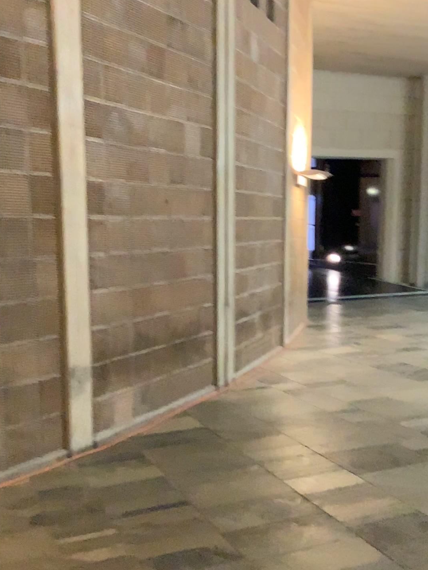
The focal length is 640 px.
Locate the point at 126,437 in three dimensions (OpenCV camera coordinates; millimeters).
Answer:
(-627, 1095, 4488)

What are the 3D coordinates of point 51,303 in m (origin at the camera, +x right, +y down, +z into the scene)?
(-1.02, 0.12, 3.96)

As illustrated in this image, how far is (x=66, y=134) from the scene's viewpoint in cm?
396

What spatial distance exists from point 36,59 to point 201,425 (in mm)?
2775

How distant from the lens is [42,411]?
396 cm

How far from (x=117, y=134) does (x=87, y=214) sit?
65 centimetres

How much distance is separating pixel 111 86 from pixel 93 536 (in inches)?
114

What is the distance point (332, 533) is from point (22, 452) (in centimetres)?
193

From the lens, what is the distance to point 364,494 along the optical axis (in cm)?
351

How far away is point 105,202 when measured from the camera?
14.3 ft

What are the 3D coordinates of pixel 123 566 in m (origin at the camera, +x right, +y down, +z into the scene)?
(-0.40, 1.25, 2.76)

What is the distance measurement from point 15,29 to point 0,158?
74 cm

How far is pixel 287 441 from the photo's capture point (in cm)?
439

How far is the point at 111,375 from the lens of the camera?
14.7ft

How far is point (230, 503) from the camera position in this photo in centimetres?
340

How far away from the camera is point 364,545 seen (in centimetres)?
296

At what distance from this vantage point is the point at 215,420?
4.92m
